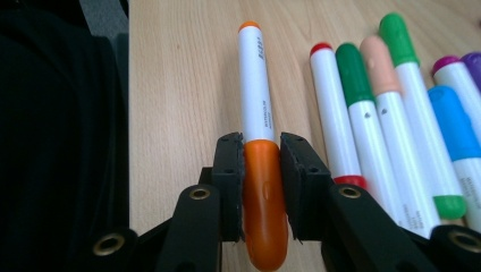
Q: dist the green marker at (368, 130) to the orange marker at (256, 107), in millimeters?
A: Around 63mm.
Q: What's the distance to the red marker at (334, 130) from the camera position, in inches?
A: Roughly 5.1in from the viewpoint.
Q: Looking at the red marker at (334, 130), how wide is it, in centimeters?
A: Roughly 1.5cm.
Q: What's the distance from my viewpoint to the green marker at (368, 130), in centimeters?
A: That's 12.9cm.
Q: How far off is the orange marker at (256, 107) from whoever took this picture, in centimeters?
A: Somewhere near 11.2cm.
